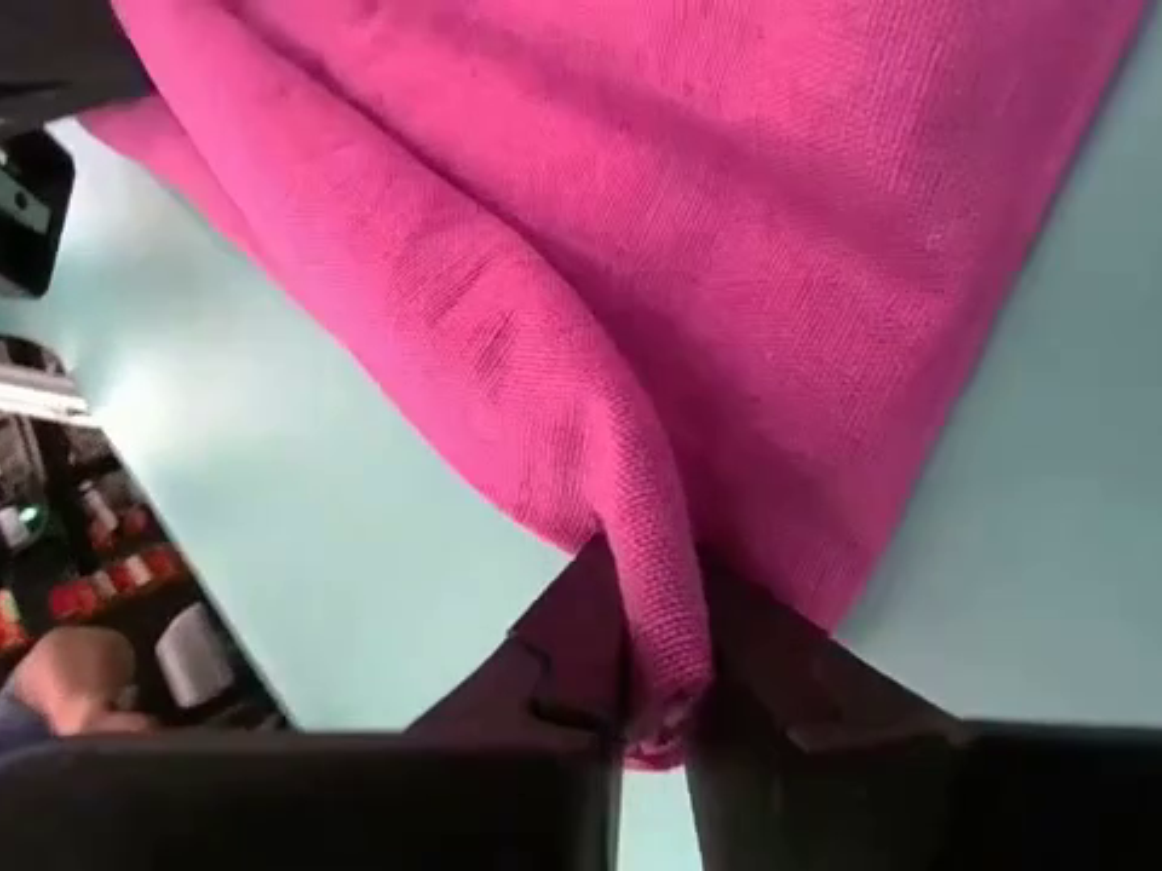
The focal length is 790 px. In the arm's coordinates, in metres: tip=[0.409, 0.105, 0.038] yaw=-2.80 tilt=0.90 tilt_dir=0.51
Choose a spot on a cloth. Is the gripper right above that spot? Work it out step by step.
Cloth: at (645, 221)
Going straight down, the gripper lands at: (720, 530)
Error right in the image ~ -0.026 m
Error up in the image ~ 0.041 m
Image right, in the arm's axes = (cos(yaw), sin(yaw)) = (cos(-2.80), sin(-2.80)) = (-0.942, -0.335)
Image up, in the arm's axes = (-sin(yaw), cos(yaw)) = (0.335, -0.942)
Move = error right * image right + error up * image up = -0.026 * (-0.942, -0.335) + 0.041 * (0.335, -0.942) = (0.038, -0.030) m
Goal = tip + move = (0.409, 0.105) + (0.038, -0.030) = (0.447, 0.075) m
Length of the move = sqrt(0.038**2 + (-0.030)**2) = 0.048 m
Lined up (within 0.02 m)? 0.048 >= 0.02, so no
